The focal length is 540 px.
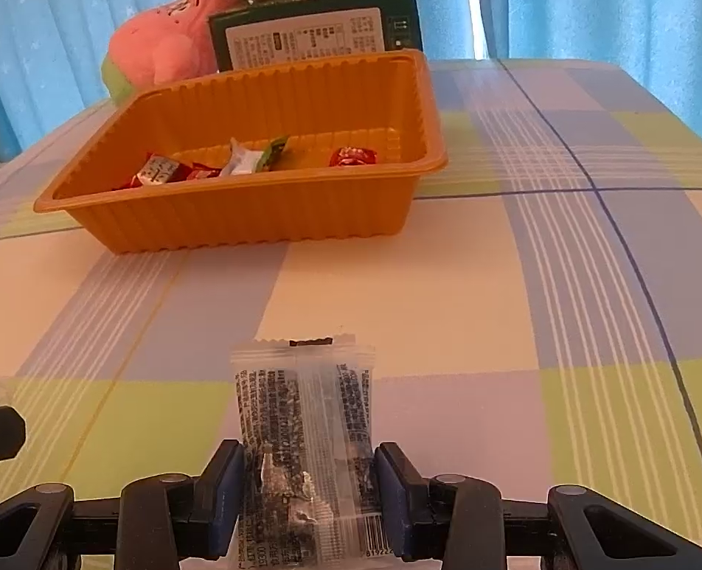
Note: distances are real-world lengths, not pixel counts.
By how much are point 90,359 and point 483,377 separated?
0.214m

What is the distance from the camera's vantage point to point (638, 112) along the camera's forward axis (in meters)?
0.500

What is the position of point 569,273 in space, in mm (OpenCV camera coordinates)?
(127, -8, 303)

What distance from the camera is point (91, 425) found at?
0.817 ft

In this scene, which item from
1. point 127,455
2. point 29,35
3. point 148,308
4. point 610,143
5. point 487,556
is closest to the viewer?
point 487,556

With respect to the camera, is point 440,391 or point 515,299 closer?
point 440,391

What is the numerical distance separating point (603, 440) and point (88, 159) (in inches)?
15.26

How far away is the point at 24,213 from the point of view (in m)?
0.466

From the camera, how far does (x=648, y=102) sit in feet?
1.726

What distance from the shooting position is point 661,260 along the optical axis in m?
0.302

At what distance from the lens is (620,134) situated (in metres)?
0.452

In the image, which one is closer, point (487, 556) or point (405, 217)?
point (487, 556)

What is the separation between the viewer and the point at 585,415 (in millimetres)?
223

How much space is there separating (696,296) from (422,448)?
188mm

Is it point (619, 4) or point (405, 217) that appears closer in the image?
point (405, 217)

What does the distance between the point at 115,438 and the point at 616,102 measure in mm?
560

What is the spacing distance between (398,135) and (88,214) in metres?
0.259

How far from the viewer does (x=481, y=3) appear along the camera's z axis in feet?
2.235

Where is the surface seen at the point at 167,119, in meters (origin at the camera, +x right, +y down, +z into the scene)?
(-0.168, -0.157, 0.481)

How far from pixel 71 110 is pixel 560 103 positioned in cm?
111.6

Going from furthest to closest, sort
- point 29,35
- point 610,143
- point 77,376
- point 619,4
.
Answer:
point 29,35 → point 619,4 → point 610,143 → point 77,376

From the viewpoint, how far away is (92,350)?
0.970 ft

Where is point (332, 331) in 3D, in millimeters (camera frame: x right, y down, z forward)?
(-9, 24, 288)
